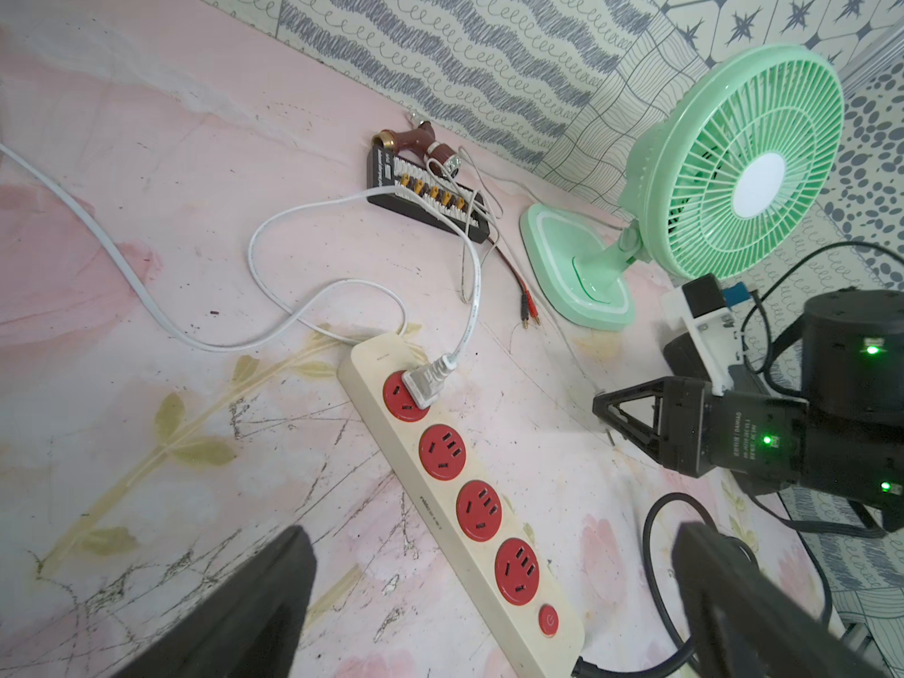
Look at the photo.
In the wrist image, what vertical offset does the green desk fan near (726, 168) have from the end effector's pointing axis?
It's 5.3 centimetres up.
The green desk fan near (726, 168) is on the left or the right of the end effector?
For the green desk fan near (726, 168), it's right.
How far does the arm still need to advance before the fingertips are even with the green desk fan near (726, 168)?
About 32.8 centimetres along the axis.
